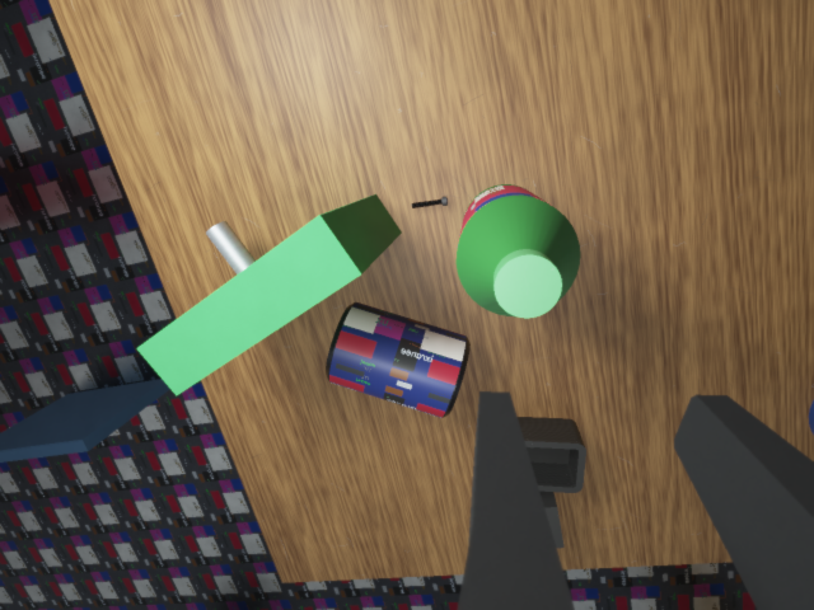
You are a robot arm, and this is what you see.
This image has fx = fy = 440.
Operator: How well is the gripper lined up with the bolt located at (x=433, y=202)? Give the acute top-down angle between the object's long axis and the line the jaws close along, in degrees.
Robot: 8
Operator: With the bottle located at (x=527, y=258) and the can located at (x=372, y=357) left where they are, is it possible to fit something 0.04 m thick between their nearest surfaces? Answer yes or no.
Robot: yes
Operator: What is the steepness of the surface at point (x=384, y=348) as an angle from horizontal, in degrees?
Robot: 34
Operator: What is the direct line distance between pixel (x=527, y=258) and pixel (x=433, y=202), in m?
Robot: 0.19
